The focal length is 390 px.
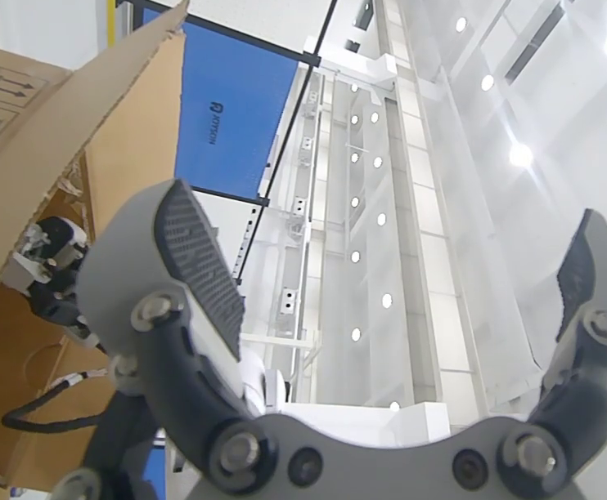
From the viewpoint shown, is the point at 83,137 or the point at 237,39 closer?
the point at 83,137

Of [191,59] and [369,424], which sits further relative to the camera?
[369,424]

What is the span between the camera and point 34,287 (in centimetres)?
37.2

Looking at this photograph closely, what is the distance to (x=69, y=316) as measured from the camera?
1.235 feet

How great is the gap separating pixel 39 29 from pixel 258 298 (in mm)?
6018

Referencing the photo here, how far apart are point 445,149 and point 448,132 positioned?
274 mm

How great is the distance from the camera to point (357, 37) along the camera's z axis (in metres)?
8.036

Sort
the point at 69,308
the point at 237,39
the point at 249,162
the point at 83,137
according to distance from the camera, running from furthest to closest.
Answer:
the point at 249,162 > the point at 237,39 > the point at 69,308 > the point at 83,137

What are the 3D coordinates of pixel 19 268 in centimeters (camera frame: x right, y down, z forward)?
(-23.3, 1.4, 36.9)

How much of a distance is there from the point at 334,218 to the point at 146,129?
7.652m

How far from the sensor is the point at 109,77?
226 millimetres

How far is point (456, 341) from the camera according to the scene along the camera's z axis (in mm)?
5097

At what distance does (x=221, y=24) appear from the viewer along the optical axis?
7.551 ft

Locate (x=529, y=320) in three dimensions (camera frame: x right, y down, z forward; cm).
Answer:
(267.0, 88.7, 439.6)

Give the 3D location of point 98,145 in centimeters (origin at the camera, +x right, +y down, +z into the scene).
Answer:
(-18.9, -9.8, 39.0)

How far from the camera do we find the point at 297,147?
27.686 ft

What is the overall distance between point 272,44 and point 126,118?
2263mm

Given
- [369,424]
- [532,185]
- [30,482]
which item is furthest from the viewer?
[369,424]

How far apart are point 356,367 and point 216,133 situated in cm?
500.0

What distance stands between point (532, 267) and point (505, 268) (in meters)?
0.358

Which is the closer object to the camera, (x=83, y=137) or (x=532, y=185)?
(x=83, y=137)

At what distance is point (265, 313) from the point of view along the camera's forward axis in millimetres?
7354

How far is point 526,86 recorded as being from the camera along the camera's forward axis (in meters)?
4.717
